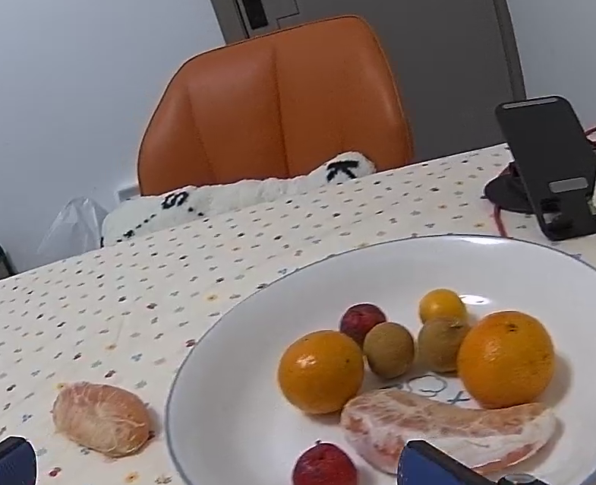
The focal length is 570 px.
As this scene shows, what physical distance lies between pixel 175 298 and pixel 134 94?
1.445 m

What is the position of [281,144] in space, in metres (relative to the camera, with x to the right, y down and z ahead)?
(-0.024, -0.157, 0.896)

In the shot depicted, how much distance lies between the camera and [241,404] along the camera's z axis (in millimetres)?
255

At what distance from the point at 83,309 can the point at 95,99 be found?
1.433 meters

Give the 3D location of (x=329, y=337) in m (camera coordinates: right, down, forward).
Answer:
(0.014, 0.041, 0.248)

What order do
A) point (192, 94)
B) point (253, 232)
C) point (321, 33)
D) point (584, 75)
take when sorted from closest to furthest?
point (253, 232), point (321, 33), point (192, 94), point (584, 75)

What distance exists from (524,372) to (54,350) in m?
0.332

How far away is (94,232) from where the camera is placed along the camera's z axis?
1.638 meters

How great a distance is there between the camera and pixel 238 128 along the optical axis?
90.3 cm

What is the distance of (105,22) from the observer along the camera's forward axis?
161.1 centimetres

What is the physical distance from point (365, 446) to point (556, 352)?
0.332ft

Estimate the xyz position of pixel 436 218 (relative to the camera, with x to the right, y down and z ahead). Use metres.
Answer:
(0.108, -0.020, 0.431)

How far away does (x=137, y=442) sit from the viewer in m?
0.265

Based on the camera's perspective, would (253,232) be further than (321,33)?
No

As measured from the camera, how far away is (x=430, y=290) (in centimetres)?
30.0

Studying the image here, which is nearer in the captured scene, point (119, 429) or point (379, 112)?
point (119, 429)

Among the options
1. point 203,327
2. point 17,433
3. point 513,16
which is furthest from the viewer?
point 513,16

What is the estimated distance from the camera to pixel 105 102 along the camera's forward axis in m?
1.709

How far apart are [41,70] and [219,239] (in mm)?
1475

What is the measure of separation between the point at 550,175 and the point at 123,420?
318mm

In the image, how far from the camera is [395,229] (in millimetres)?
427

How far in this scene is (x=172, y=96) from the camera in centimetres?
92.4

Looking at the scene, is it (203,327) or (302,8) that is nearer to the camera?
(203,327)
